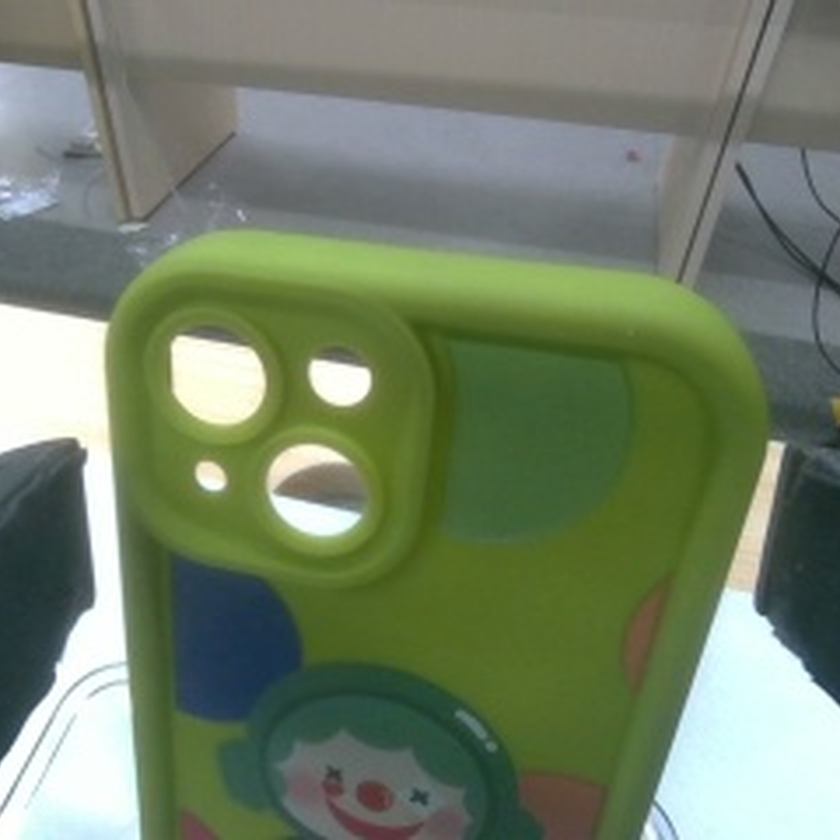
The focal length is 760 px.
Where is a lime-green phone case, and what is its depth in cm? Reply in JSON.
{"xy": [418, 628], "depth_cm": 10.0}
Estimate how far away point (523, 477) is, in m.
0.09
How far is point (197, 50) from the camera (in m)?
1.47
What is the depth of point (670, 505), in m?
0.09
